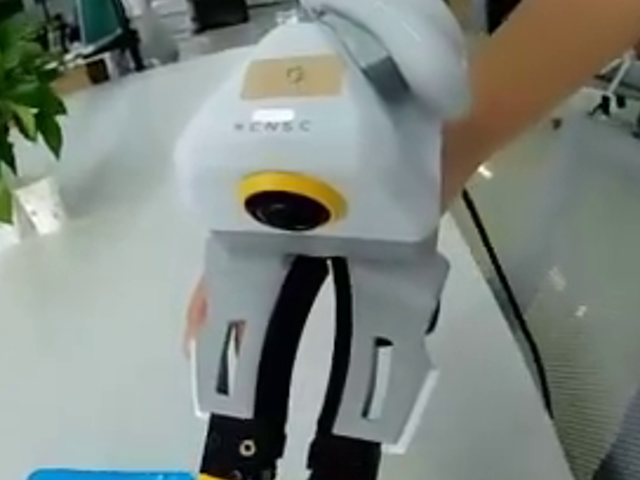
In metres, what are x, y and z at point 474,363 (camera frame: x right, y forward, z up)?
(0.116, 0.349, -0.088)

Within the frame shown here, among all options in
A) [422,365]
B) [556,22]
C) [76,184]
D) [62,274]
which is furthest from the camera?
[76,184]

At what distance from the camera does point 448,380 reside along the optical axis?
1.109 feet

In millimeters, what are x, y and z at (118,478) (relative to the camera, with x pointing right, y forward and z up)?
(-110, 238, -133)

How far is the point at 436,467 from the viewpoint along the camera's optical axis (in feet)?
0.920

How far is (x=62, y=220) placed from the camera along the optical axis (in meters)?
0.651

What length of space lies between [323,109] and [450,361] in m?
0.285

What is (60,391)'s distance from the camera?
1.210 feet

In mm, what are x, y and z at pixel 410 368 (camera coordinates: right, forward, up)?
(29, 152, -40)

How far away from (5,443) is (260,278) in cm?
31.7

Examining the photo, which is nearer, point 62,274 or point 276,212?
point 276,212

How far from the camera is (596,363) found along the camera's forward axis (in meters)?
0.304

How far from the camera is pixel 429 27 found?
0.386ft

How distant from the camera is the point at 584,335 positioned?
1.058 ft

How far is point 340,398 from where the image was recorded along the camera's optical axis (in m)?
0.151

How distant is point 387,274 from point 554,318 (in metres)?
0.253

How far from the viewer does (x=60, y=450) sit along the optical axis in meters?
0.315

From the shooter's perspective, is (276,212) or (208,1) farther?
(208,1)

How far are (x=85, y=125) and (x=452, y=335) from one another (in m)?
1.069

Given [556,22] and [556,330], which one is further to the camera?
[556,330]

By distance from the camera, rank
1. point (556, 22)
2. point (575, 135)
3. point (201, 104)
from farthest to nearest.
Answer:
point (201, 104) → point (575, 135) → point (556, 22)

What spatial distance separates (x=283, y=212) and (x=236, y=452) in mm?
83

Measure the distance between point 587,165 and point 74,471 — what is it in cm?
40.8
